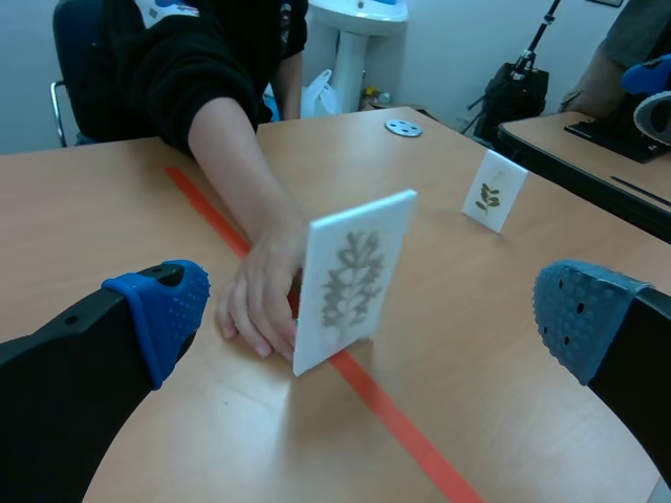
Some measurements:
As far as I can tell, the spot at pixel x=464, y=232 is 22 in from the camera.
Of the spot at pixel x=613, y=266 and the spot at pixel x=317, y=150, the one with the larger depth is the spot at pixel x=317, y=150.
Of the two, the spot at pixel x=92, y=80 and the spot at pixel x=468, y=224, the one nearest the camera is the spot at pixel x=468, y=224.
The camera is separated from the spot at pixel x=599, y=315 by 3 in.
From the viewpoint of this photo, the spot at pixel x=643, y=184 is 33 in away.
